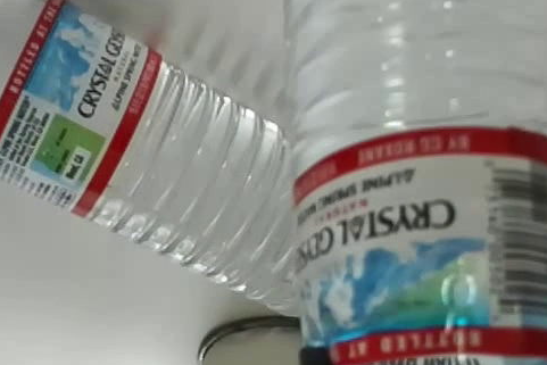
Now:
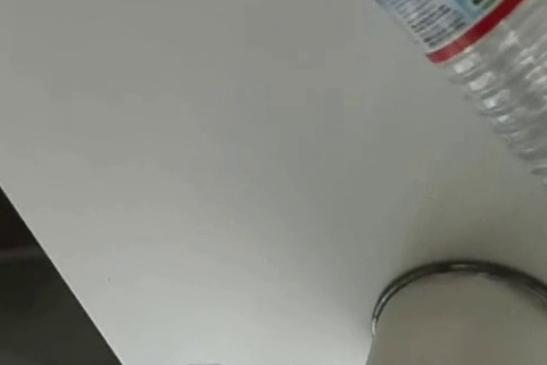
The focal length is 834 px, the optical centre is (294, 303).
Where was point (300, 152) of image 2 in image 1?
[54, 256]
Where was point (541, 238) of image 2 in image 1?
hidden
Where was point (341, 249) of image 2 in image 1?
[140, 325]
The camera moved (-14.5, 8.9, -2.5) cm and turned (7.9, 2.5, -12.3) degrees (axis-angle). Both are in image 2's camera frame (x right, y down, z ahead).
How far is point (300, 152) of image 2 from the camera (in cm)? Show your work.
In image 1: (54, 256)
Lens distortion: small
Corrected for the turn = (54, 256) rotated by (-7.9, -2.5, 12.3) degrees = (18, 316)
Disparity in x = 18 - 300 = -282 px
Pixels from centre = 18 - 294 = -276 px
Depth = (focal length * move right - pixels from centre * move ahead) / disparity = (834 * (-14.5) - (-276) * (-2.5)) / (-282) = (-12093 - 690) / (-282) = -12783 / (-282) = 45.3 cm
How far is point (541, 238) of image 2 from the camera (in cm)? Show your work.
In image 1: hidden, so can't triangulate
Depth ~ 44.8 cm
